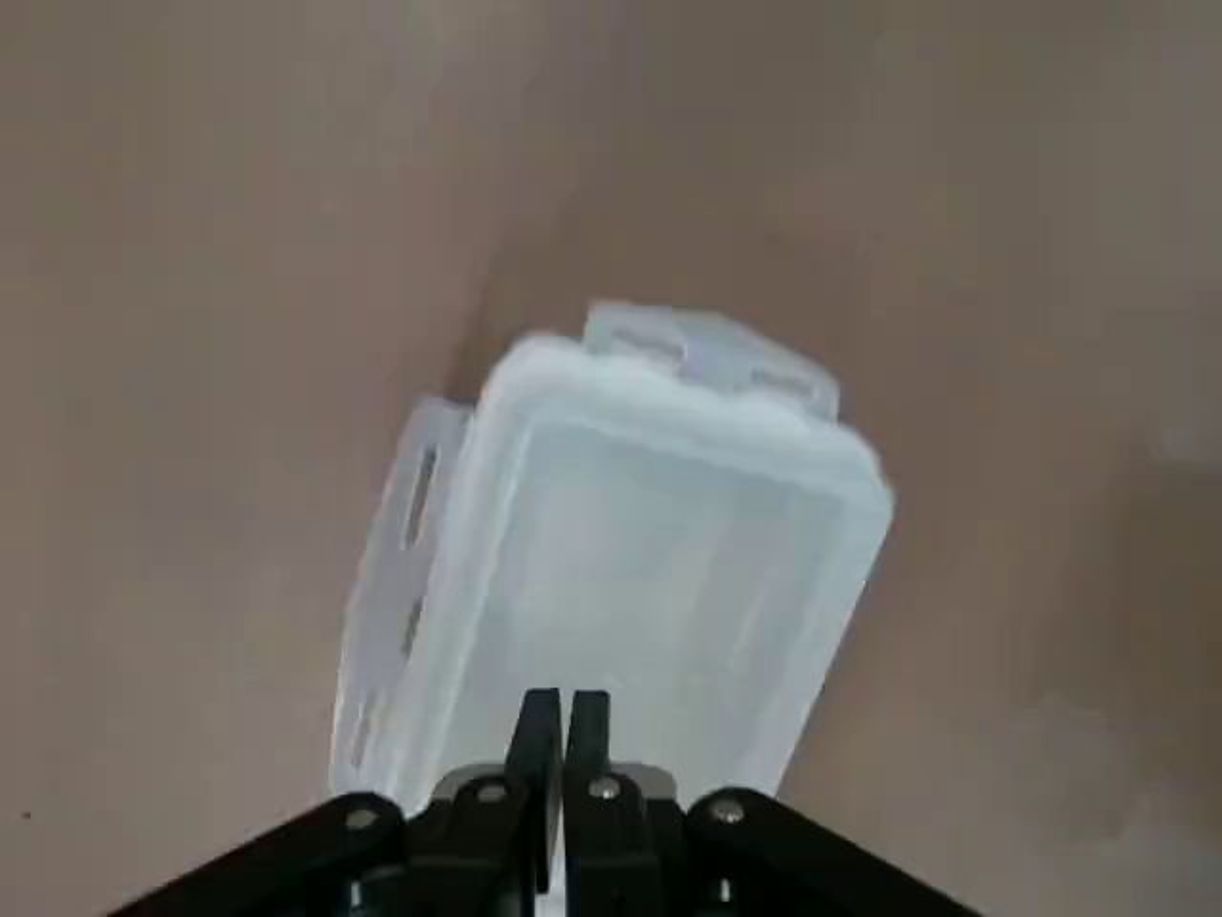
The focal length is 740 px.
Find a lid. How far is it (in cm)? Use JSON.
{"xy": [655, 524], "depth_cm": 38.6}
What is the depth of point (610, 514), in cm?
38.1
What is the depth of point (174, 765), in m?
0.391
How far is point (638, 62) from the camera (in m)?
0.321
